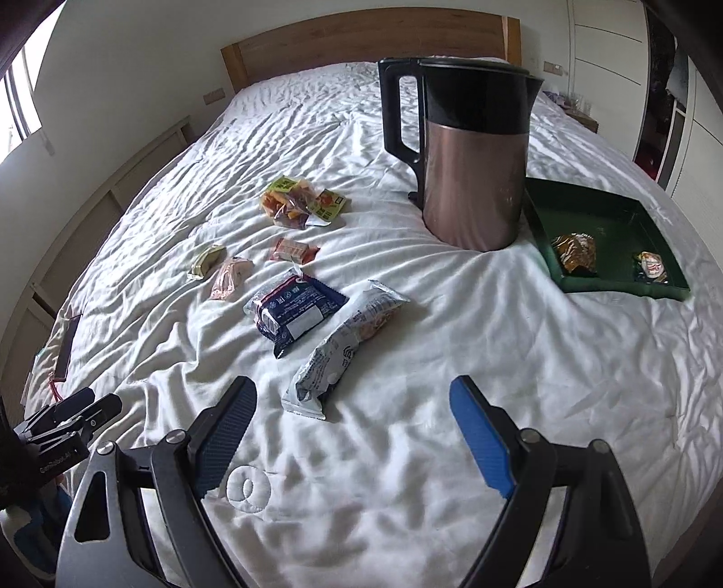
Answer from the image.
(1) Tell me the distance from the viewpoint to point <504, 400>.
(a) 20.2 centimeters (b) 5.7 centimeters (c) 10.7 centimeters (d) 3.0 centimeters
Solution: a
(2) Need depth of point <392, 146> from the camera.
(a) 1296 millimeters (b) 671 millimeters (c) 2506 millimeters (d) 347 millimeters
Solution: d
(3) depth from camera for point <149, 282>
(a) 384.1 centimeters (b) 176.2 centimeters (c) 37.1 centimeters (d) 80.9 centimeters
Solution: c
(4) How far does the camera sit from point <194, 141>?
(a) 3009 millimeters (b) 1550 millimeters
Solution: b
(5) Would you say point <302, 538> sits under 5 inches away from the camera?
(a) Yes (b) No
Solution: b
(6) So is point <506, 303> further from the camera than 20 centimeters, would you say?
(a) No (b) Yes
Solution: b
